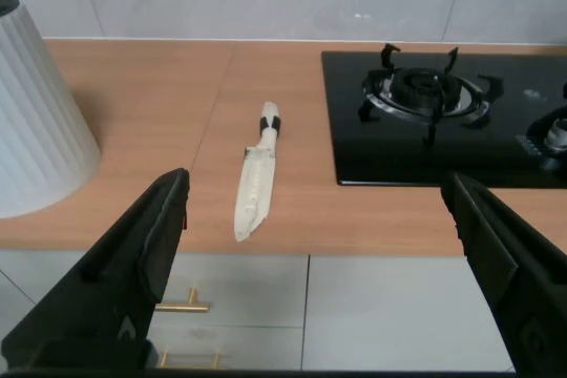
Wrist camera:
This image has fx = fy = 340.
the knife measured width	0.041 m
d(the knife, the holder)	0.251 m
